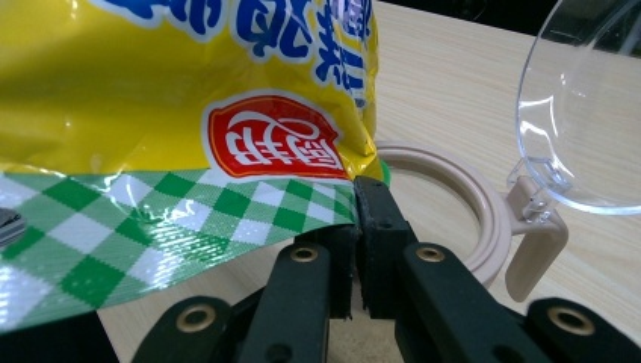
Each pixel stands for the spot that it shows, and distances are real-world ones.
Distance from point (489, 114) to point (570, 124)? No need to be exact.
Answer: approx 23 cm
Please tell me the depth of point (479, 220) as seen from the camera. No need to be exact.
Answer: It's about 13 cm away.
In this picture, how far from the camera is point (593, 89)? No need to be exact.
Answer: It's 12 cm away.
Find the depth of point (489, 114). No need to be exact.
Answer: The depth is 33 cm.
